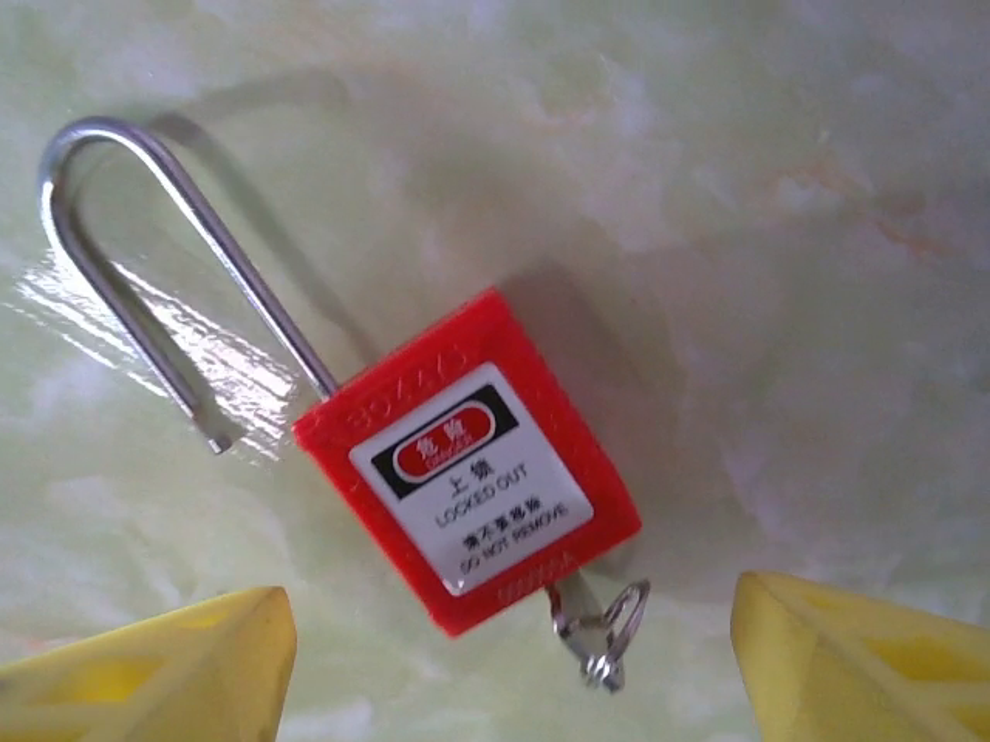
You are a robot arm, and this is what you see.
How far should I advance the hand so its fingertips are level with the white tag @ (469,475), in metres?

Approximately 0.010 m.

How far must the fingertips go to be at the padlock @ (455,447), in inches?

Around 1.0 in, I'd say.

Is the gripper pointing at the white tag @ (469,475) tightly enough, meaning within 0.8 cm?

No.

